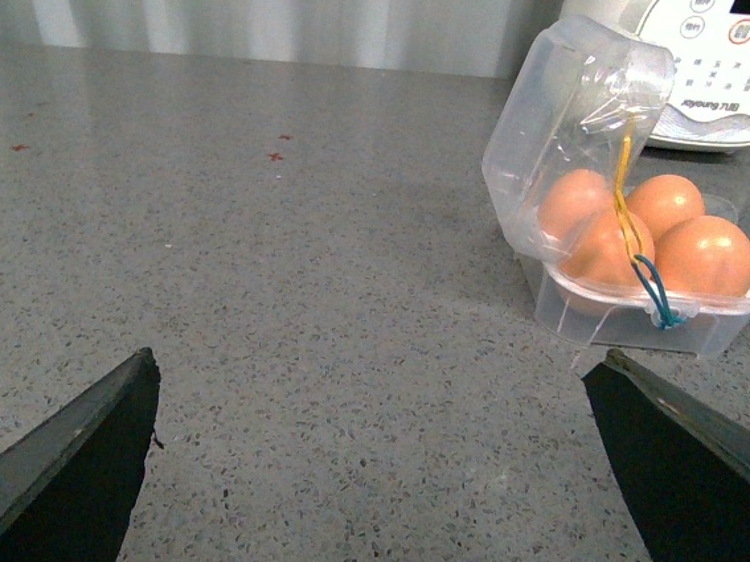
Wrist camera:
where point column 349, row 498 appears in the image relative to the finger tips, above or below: below
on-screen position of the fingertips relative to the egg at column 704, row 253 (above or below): below
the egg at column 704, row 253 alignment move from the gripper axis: right 16.2 centimeters, down 4.7 centimeters
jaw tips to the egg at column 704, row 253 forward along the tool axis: 12.8 centimeters
